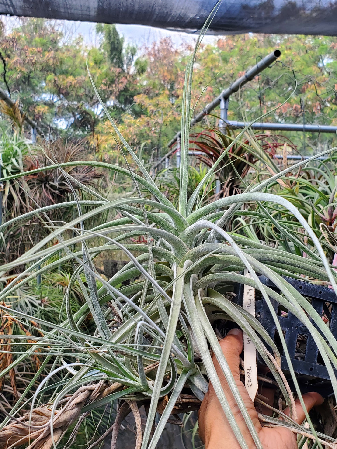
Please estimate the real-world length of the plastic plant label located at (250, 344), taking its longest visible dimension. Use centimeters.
approx. 14.5 cm
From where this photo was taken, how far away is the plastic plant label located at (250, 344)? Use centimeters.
approx. 51.2 cm
